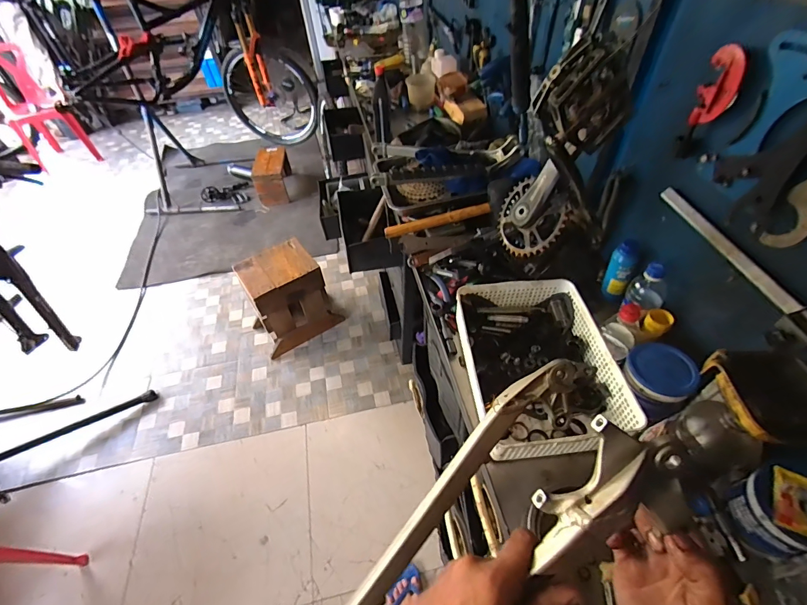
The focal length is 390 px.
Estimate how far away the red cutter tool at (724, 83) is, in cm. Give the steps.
Edge pixels: (737, 43), (701, 125)
Actual span across the view ≈ 12.8 cm
Apparent span = √((737 - 701)² + (125 - 43)²) = 90 px
Depth = focal length × actual span / apparent span = 390 × 12.8 / 90 = 55.5 cm
